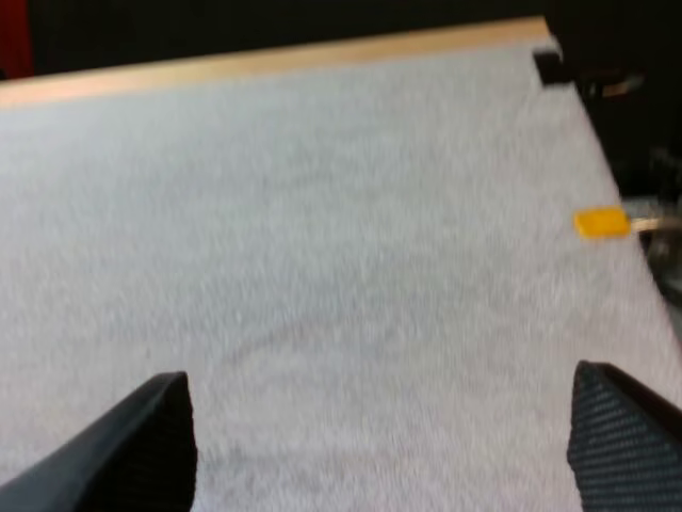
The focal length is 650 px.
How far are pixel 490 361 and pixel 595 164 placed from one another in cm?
20.6

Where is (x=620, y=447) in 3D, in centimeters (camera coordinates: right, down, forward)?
(4.0, 2.7, 9.6)

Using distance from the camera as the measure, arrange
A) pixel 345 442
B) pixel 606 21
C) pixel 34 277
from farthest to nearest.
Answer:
pixel 606 21 → pixel 34 277 → pixel 345 442

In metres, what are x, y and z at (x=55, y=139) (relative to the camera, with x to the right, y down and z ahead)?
(-0.280, -0.121, 0.626)

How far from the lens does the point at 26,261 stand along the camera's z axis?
0.501 meters

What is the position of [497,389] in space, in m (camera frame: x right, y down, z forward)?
(0.084, 0.070, 0.370)

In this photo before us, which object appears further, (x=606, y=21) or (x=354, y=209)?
(x=606, y=21)

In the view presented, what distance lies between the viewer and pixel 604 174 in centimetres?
49.1

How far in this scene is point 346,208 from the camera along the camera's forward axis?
0.493 m

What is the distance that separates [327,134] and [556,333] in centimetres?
27.1

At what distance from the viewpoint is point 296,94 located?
0.618 metres

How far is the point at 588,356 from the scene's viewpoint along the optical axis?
38.1 centimetres

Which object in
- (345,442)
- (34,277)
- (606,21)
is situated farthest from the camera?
(606,21)

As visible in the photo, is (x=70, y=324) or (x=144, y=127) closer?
(x=70, y=324)

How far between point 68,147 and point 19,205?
0.080 meters

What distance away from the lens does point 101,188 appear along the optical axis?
55.5cm

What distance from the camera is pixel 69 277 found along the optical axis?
0.477m

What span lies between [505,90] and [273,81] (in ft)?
0.734

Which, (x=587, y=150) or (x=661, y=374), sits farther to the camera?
(x=587, y=150)

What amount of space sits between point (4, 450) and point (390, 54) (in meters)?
0.485

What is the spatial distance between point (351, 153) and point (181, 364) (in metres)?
0.232

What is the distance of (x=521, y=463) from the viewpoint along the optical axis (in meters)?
0.333

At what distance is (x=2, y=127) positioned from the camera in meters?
0.658
